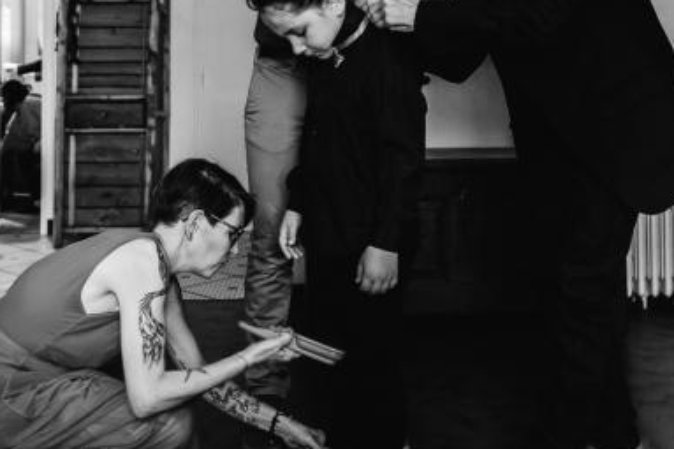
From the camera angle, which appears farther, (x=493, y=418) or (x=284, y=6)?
(x=493, y=418)

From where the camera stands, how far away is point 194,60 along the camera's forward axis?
642 centimetres

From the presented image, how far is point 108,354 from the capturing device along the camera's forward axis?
1646 mm

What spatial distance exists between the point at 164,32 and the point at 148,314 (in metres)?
5.06

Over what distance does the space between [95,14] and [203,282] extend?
8.46ft

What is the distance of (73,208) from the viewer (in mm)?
5810

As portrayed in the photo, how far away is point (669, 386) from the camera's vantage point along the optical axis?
98.4 inches

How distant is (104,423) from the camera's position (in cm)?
156

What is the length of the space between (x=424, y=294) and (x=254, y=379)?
1.30 meters

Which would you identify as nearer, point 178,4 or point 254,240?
point 254,240

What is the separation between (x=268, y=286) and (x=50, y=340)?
67 cm

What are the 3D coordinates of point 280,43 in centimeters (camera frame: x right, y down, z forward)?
(-14, -47, 201)

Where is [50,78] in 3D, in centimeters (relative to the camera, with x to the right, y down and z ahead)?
(-225, -116, 638)

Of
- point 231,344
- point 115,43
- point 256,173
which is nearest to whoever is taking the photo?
point 256,173

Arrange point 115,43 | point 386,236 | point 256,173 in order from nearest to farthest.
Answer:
1. point 386,236
2. point 256,173
3. point 115,43

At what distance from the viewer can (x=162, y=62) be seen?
6096mm

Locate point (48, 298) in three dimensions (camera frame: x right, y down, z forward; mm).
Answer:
(-539, 137, 1545)

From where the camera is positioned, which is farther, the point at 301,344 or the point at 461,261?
the point at 461,261

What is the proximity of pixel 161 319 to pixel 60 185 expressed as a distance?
178 inches

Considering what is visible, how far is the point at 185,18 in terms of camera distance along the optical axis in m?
6.39

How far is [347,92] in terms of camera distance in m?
1.56

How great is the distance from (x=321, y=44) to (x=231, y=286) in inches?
112

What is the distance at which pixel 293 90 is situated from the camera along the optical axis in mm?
2055
